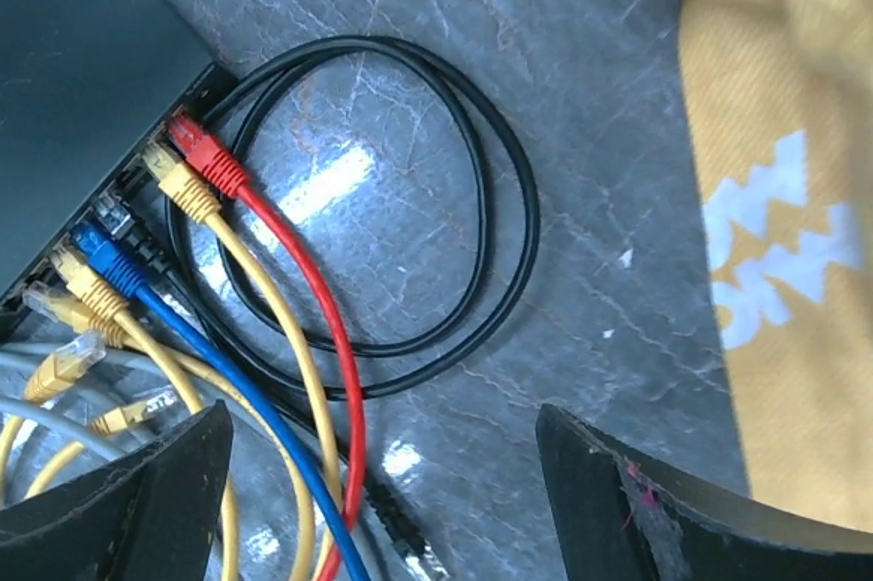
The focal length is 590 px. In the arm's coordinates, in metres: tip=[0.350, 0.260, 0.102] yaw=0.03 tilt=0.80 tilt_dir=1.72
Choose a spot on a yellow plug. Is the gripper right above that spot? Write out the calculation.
Yellow plug: pixel (172, 178)
Where the gripper would land: (409, 384)
Error right in the image ≈ -0.091 m
Error up in the image ≈ 0.079 m
Image right, in the arm's axes = (cos(yaw), sin(yaw)) = (cos(0.03), sin(0.03)) = (1.000, 0.030)
Image up, in the arm's axes = (-sin(yaw), cos(yaw)) = (-0.030, 1.000)
Move = error right × image right + error up × image up = -0.091 × (1.000, 0.030) + 0.079 × (-0.030, 1.000) = (-0.093, 0.076) m
Goal = tip + move = (0.350, 0.260) + (-0.093, 0.076) = (0.257, 0.336) m
Length of the move = √((-0.093)² + 0.076²) = 0.120 m
Lined up (within 0.02 m)? 0.120 ≥ 0.02, so no
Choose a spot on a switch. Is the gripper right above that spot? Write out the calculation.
Switch: pixel (35, 116)
Where the gripper would land: (409, 384)
Error right in the image ≈ -0.141 m
Error up in the image ≈ 0.102 m
Image right, in the arm's axes = (cos(yaw), sin(yaw)) = (cos(0.03), sin(0.03)) = (1.000, 0.030)
Image up, in the arm's axes = (-sin(yaw), cos(yaw)) = (-0.030, 1.000)
Move = error right × image right + error up × image up = -0.141 × (1.000, 0.030) + 0.102 × (-0.030, 1.000) = (-0.144, 0.098) m
Goal = tip + move = (0.350, 0.260) + (-0.144, 0.098) = (0.206, 0.358) m
Length of the move = √((-0.144)² + 0.098²) = 0.174 m
Lined up (within 0.02 m)? 0.174 ≥ 0.02, so no
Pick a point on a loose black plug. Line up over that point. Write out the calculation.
Loose black plug: pixel (417, 542)
Where the gripper would land: (409, 384)
Error right in the image ≈ 0.002 m
Error up in the image ≈ -0.066 m
Image right, in the arm's axes = (cos(yaw), sin(yaw)) = (cos(0.03), sin(0.03)) = (1.000, 0.030)
Image up, in the arm's axes = (-sin(yaw), cos(yaw)) = (-0.030, 1.000)
Move = error right × image right + error up × image up = 0.002 × (1.000, 0.030) + (-0.066) × (-0.030, 1.000) = (0.004, -0.066) m
Goal = tip + move = (0.350, 0.260) + (0.004, -0.066) = (0.354, 0.194) m
Length of the move = √(0.004² + (-0.066)²) = 0.066 m
Lined up before the move (within 0.02 m)? 0.066 ≥ 0.02, so no
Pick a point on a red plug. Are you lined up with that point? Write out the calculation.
Red plug: pixel (202, 150)
Where the gripper would land: (409, 384)
Error right in the image ≈ -0.078 m
Error up in the image ≈ 0.089 m
Image right, in the arm's axes = (cos(yaw), sin(yaw)) = (cos(0.03), sin(0.03)) = (1.000, 0.030)
Image up, in the arm's axes = (-sin(yaw), cos(yaw)) = (-0.030, 1.000)
Move = error right × image right + error up × image up = -0.078 × (1.000, 0.030) + 0.089 × (-0.030, 1.000) = (-0.081, 0.087) m
Goal = tip + move = (0.350, 0.260) + (-0.081, 0.087) = (0.269, 0.347) m
Length of the move = √((-0.081)² + 0.087²) = 0.119 m
Lined up (within 0.02 m)? 0.119 ≥ 0.02, so no
